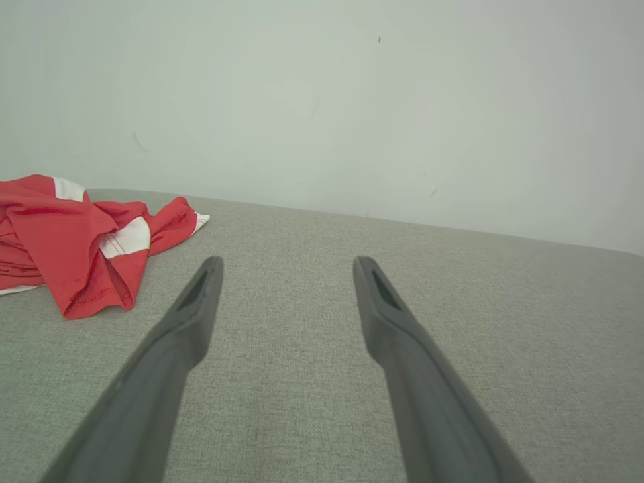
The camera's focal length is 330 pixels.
Let me know the depth of pixel (64,210).
1. 28.8 centimetres
2. 14.1 centimetres
Answer:
1.
Distance from pixel (270,26) to pixel (209,40)?
1. 18.0 centimetres
2. 5.3 centimetres
3. 2.8 centimetres
4. 9.7 centimetres
Answer:
4.
Please tell me the depth of pixel (604,45) as seen from the camera.
1. 55.8 centimetres
2. 31.4 centimetres
3. 99.2 centimetres
4. 17.6 centimetres
Answer:
1.
